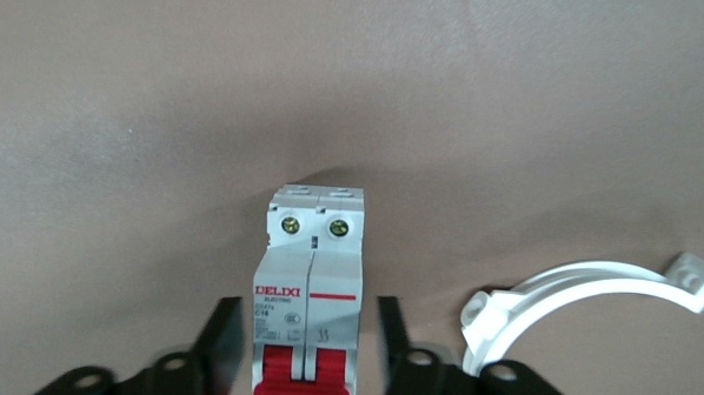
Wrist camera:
Prompt: The white curved clip, left or right of the fingertips, and how much? Use cm. Just the number. Count right as positive.
Response: +10.5

Prompt: Would the gripper still be short of the white curved clip after advancing 1 centimetre in the direction it points? True or false?
Response: true

Prompt: Does the robot need to move its hand up or down, as its camera sees things, to point at the circuit breaker?
Response: up

